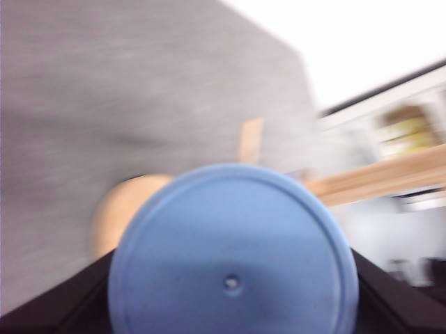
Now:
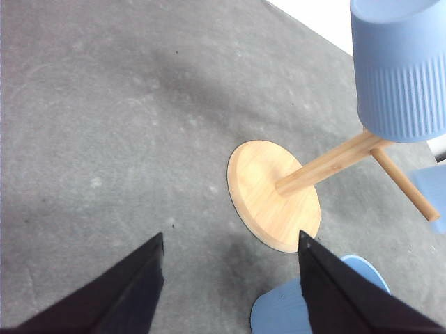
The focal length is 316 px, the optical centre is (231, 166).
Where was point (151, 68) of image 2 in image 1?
out of view
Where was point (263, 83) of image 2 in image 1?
[146, 93]
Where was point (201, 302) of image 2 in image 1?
out of view
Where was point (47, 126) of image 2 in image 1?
out of view
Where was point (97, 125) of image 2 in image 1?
out of view
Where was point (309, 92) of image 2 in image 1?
[202, 90]
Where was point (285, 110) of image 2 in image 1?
[172, 124]
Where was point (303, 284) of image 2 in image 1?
on the gripper
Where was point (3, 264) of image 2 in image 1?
out of view
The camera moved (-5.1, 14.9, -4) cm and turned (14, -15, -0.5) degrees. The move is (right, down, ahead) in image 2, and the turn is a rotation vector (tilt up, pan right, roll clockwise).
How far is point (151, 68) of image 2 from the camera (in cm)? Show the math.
In image 1: out of view, so can't triangulate
Depth by eye ≈ 38.3 cm
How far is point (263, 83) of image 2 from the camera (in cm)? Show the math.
In image 1: (146, 93)
Lens distortion: small
Corrected for the turn = (146, 93) rotated by (-14, 15, 0.5) degrees = (232, 173)
Disparity in y = 173 - 83 = 90 px
Pixels from centre = 173 - 166 = 7 px
Depth = (focal length · move down - pixels from centre · move ahead) / disparity = (316 · 14.9 - 7 · (-4)) / 90 = (4708.4 - (-28)) / 90 = 4736.4 / 90 = 52.6 cm
